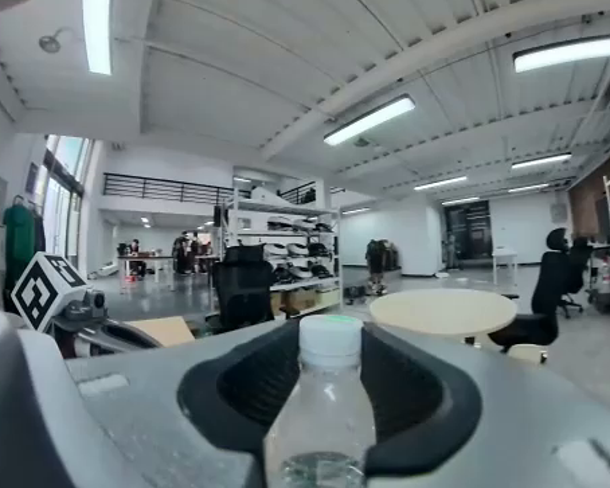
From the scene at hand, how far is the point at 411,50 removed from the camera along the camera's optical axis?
1.038m

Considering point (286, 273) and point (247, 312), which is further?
point (286, 273)

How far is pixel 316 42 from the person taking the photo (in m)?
1.139

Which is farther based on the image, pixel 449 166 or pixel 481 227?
pixel 481 227

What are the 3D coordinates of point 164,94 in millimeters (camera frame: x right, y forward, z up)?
(-1526, 1612, 1504)

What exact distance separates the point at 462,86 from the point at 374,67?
1.031m

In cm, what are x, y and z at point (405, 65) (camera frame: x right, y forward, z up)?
(75.5, 112.3, 140.8)

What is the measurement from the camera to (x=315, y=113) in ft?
6.470

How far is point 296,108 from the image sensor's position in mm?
2012

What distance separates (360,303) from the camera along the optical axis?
3612 millimetres

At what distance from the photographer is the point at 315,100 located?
1.861 m

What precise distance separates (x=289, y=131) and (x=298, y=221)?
1.305m

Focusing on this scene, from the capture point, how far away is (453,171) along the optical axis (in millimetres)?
3616

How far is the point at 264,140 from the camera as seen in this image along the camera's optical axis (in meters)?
2.725

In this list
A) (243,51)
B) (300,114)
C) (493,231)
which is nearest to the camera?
(243,51)

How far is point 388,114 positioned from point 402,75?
15.14 inches

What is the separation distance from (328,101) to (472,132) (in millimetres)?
2113

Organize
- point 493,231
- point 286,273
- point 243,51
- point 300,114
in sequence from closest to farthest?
point 243,51, point 300,114, point 286,273, point 493,231

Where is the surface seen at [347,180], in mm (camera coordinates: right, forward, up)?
(893, 4117, 1352)

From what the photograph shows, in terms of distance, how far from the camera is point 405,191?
4560 mm

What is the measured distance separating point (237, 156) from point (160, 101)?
1295 mm

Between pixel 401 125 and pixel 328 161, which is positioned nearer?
pixel 401 125

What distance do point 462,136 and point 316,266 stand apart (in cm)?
304.8
